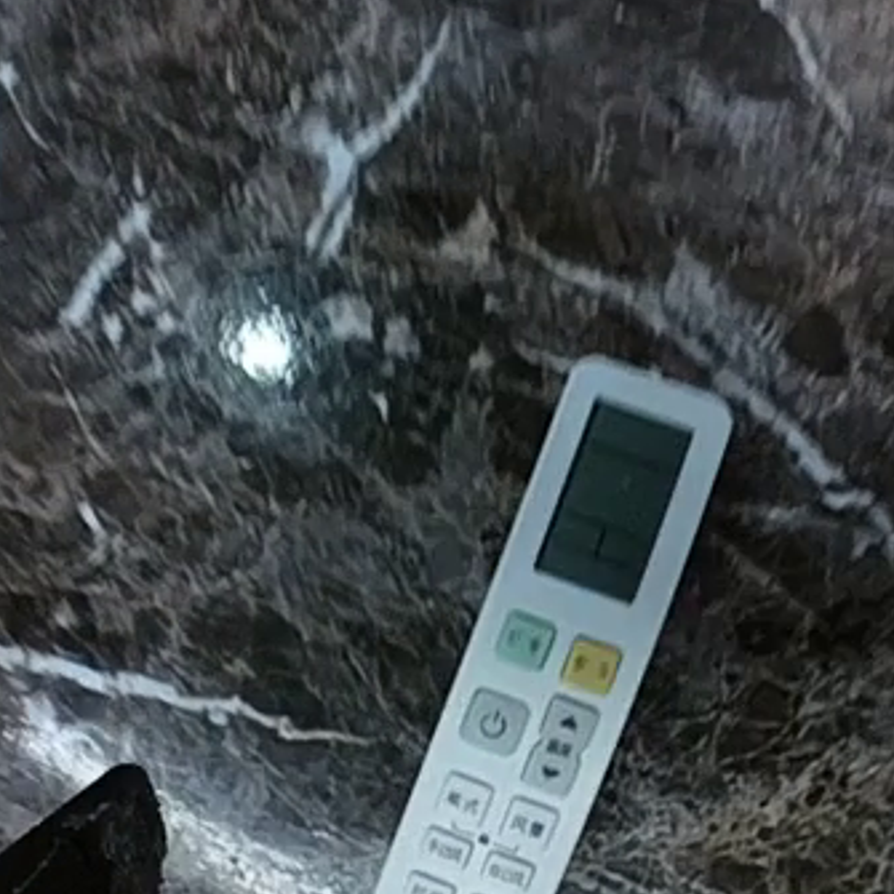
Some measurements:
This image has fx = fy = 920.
With the gripper at the image centre, which of its sides is more likely to bump the white remote control, right or left?
Answer: Right.
If I flick the white remote control sideways toward whichever left-or-right border of the image is farthest, does it go left or right?
Answer: Left.
